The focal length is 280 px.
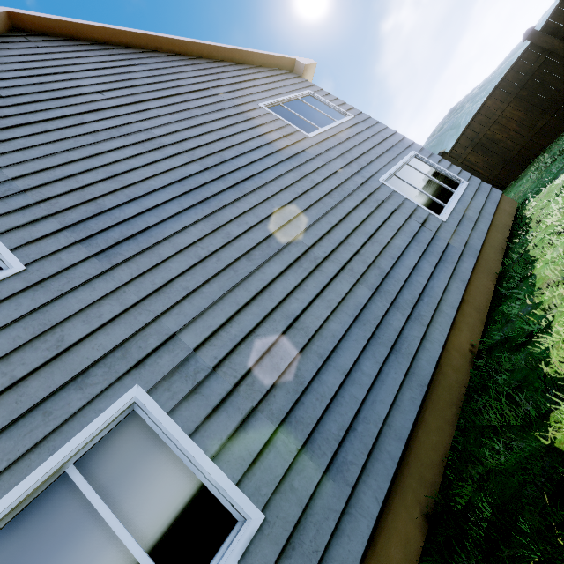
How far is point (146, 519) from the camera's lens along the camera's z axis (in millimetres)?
1917

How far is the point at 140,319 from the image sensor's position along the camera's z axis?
2650 millimetres

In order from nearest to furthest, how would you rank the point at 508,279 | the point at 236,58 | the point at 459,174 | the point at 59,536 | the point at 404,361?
the point at 59,536, the point at 404,361, the point at 508,279, the point at 459,174, the point at 236,58

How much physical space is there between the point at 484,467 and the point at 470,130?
9390mm

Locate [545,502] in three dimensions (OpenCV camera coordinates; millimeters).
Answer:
(1498, 1253, 1601)

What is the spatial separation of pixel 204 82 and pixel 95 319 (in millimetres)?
5637

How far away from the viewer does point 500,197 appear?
614 cm

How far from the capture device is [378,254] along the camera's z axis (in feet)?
13.3

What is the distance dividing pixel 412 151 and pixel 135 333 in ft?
22.0

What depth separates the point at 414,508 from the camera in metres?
2.31

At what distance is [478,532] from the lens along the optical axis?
6.33 ft

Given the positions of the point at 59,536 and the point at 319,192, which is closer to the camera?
the point at 59,536

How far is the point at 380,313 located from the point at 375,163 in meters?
3.61

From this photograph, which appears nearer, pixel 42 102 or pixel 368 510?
pixel 368 510

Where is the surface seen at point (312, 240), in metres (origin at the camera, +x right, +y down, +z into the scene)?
(0.42, -0.57, 3.86)

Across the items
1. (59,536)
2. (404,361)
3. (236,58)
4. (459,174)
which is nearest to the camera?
(59,536)

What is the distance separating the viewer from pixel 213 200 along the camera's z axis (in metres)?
3.86

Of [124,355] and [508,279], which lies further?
[508,279]

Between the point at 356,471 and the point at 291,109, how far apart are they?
22.0 ft

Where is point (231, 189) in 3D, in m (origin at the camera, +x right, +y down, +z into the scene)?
(-0.74, -1.35, 4.10)

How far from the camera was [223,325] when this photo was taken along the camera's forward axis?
283cm

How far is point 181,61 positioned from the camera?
624 cm

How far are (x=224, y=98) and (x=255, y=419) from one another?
5.96m
